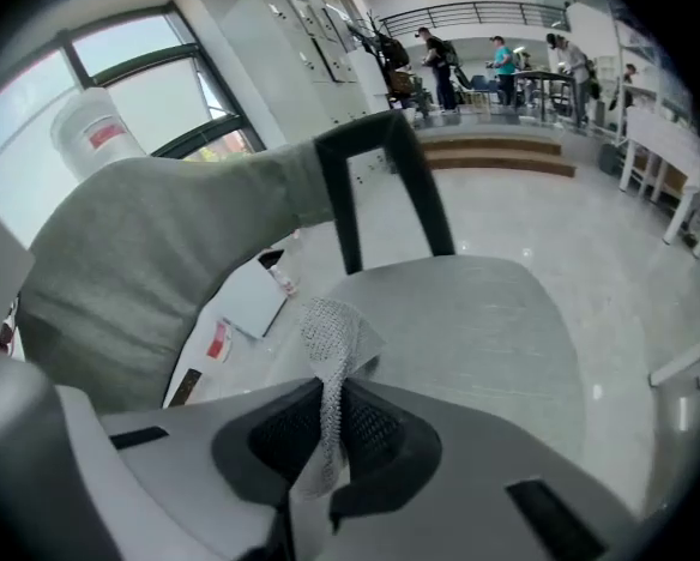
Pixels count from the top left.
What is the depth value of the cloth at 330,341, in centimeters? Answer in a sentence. The range from the camera to the cloth at 330,341 is 9.3 cm.
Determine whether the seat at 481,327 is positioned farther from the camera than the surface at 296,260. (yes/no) no
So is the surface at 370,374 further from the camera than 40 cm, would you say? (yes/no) no
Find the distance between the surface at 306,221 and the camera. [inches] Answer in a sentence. The distance from the camera to the surface at 306,221 is 10.2 in.
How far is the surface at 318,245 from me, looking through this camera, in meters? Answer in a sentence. The surface at 318,245 appears at a camera distance of 1.243 m.
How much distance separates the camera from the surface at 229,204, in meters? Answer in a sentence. In this image, the depth of the surface at 229,204 is roughly 0.210 m.
